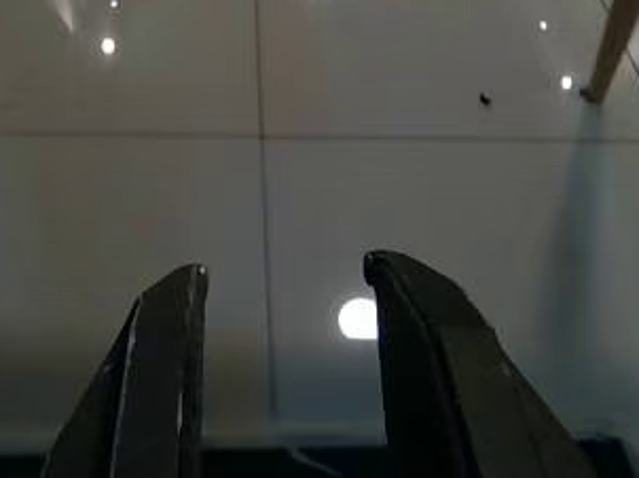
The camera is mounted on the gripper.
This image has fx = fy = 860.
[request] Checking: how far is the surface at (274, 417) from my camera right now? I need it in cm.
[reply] Looks like 92.5 centimeters.
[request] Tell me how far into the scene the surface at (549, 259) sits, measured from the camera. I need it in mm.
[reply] 1098 millimeters or so.
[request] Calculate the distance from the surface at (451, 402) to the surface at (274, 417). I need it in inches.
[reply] 34.0 inches or so.
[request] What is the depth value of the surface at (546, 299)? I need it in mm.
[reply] 1058 millimeters from the camera.
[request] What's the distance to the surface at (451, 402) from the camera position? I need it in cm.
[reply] Depth: 8.2 centimeters.
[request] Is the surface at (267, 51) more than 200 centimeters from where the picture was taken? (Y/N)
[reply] N.
